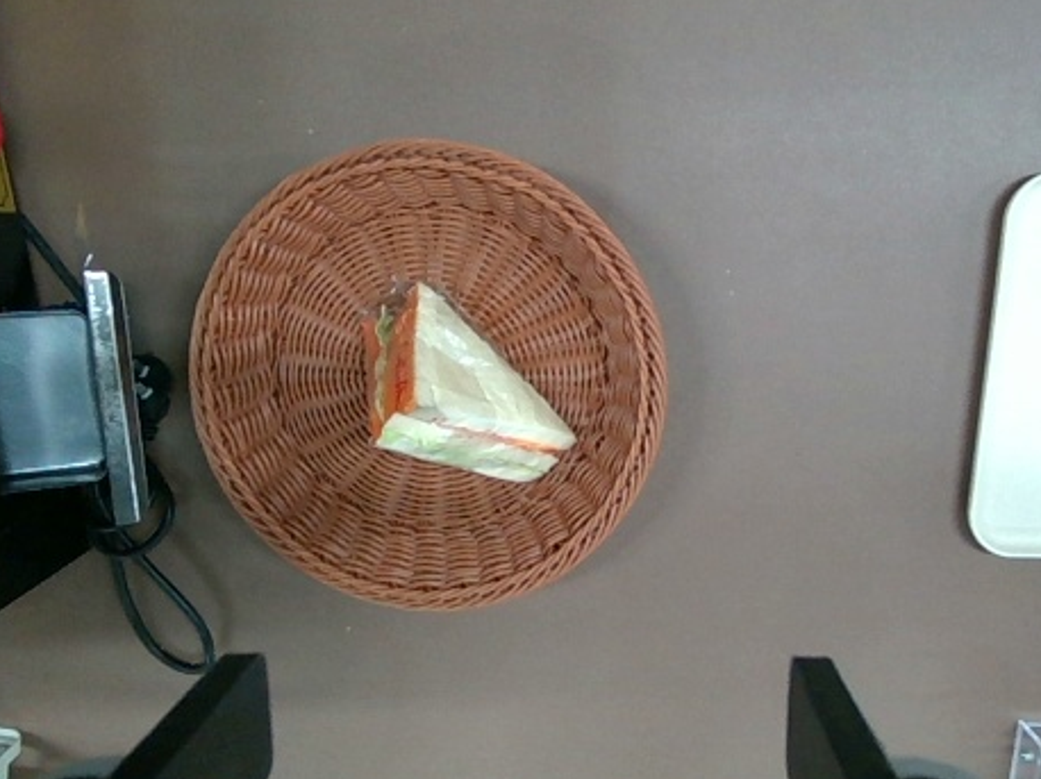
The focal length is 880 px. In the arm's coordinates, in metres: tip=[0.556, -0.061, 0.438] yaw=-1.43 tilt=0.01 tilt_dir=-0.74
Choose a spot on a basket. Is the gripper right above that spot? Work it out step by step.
Basket: at (462, 219)
Spot straight below the gripper: (574, 362)
Gap right in the image ≈ -0.070 m
Gap up in the image ≈ 0.093 m
Image right, in the arm's axes = (cos(yaw), sin(yaw)) = (cos(-1.43), sin(-1.43)) = (0.140, -0.990)
Image up, in the arm's axes = (-sin(yaw), cos(yaw)) = (0.990, 0.140)
Move = gap right × image right + gap up × image up = -0.070 × (0.140, -0.990) + 0.093 × (0.990, 0.140) = (0.082, 0.082) m
New position = tip + move = (0.556, -0.061) + (0.082, 0.082) = (0.638, 0.021) m
Distance to move = √(0.082² + 0.082²) = 0.116 m
Lined up (within 0.02 m)? 0.116 ≥ 0.02, so no
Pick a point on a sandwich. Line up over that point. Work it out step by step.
Sandwich: at (451, 405)
Spot straight below the gripper: (574, 362)
Gap right in the image ≈ -0.066 m
Gap up in the image ≈ -0.009 m
Image right, in the arm's axes = (cos(yaw), sin(yaw)) = (cos(-1.43), sin(-1.43)) = (0.140, -0.990)
Image up, in the arm's axes = (-sin(yaw), cos(yaw)) = (0.990, 0.140)
Move = gap right × image right + gap up × image up = -0.066 × (0.140, -0.990) + (-0.009) × (0.990, 0.140) = (-0.018, 0.064) m
New position = tip + move = (0.556, -0.061) + (-0.018, 0.064) = (0.538, 0.003) m
Distance to move = √((-0.018)² + 0.064²) = 0.066 m
Lined up before the move (within 0.02 m)? 0.066 ≥ 0.02, so no
